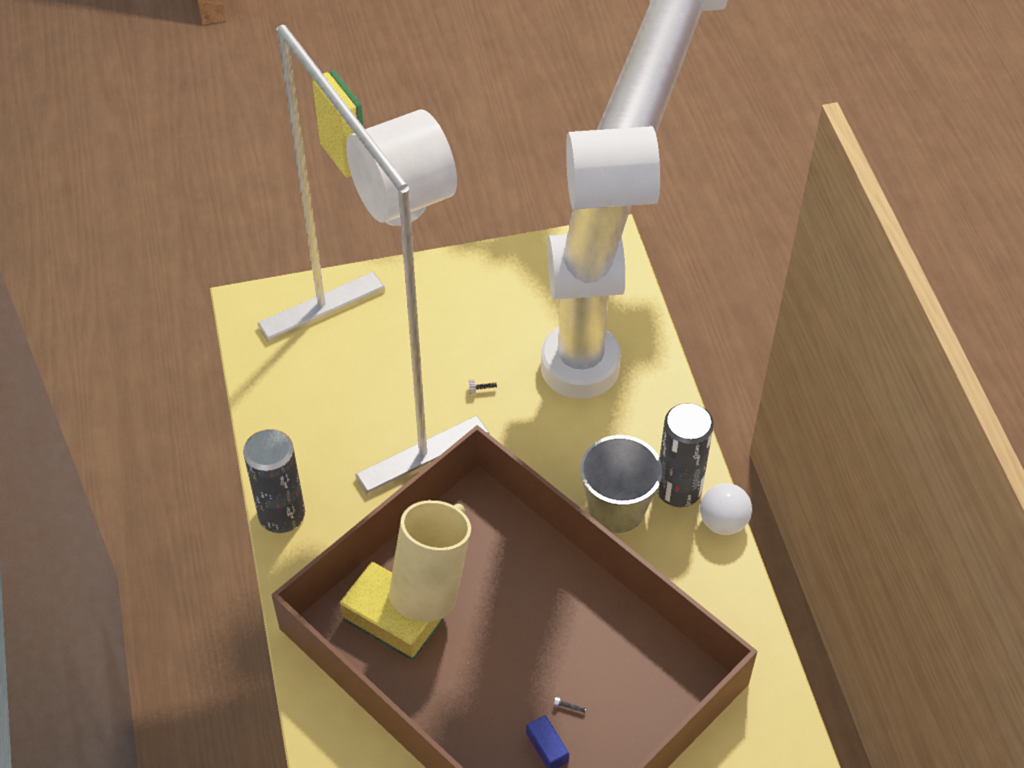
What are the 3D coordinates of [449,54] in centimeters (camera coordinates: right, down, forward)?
(-12.3, -65.0, 322.2)

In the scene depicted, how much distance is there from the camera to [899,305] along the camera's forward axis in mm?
1911

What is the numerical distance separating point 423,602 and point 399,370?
1.210ft

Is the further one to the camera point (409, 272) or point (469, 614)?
point (469, 614)

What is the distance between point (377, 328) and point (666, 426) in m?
0.426

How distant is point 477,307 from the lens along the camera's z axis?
79.08 inches

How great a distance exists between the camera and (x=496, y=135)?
308.8cm

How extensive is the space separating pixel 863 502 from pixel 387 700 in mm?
818

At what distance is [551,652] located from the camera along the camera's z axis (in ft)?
5.657

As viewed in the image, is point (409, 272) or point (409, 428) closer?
point (409, 272)

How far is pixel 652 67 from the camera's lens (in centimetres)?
160.2

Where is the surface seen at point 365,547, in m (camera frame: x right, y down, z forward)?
(-0.159, 0.177, 1.772)

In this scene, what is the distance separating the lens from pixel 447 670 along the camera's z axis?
5.615 ft

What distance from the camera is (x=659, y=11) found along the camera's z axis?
66.52 inches

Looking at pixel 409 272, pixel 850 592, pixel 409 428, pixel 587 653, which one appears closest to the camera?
pixel 409 272

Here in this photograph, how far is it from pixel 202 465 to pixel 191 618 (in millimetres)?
279

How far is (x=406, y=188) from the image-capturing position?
1516mm
